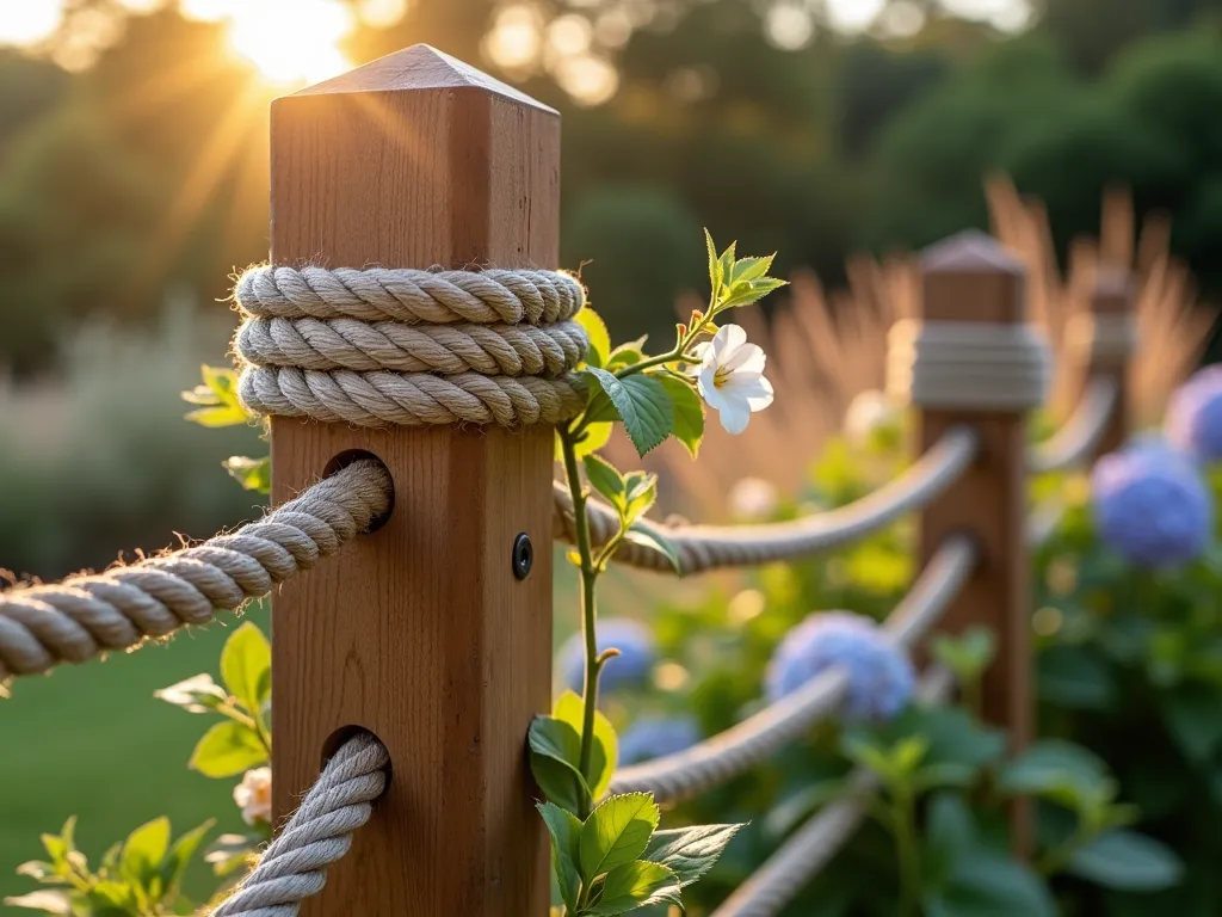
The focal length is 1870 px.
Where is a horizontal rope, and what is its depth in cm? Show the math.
Pixel: (779, 533)
Endpoints: (560, 537), (970, 463)
Size in the image = sqrt((970 - 560)^2 + (537 - 463)^2) = 417 px
Physical size: about 29.8 cm
Distance from the camera = focal length * physical size / size in the image = 1870 * 29.8 / 417 = 133.6 cm
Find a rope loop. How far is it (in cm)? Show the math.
Pixel: (409, 346)
Endpoints: (236, 342), (582, 349)
Size in the image = sqrt((582 - 236)^2 + (349 - 342)^2) = 346 px
Physical size: about 15.4 cm
Distance from the camera = focal length * physical size / size in the image = 1870 * 15.4 / 346 = 83.2 cm
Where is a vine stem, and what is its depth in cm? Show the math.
Pixel: (588, 604)
Endpoints: (569, 431), (588, 813)
Size in the image = sqrt((588 - 569)^2 + (813 - 431)^2) = 382 px
Physical size: about 18.6 cm
Distance from the camera = focal length * physical size / size in the image = 1870 * 18.6 / 382 = 91.1 cm
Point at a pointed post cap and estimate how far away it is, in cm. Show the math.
Pixel: (420, 77)
Endpoints: (294, 93), (557, 112)
Size in the image = sqrt((557 - 294)^2 + (112 - 93)^2) = 264 px
Physical size: about 12.0 cm
Distance from the camera = focal length * physical size / size in the image = 1870 * 12.0 / 264 = 85.0 cm
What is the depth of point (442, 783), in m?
0.852
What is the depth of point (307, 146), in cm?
84.8
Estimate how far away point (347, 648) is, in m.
0.857
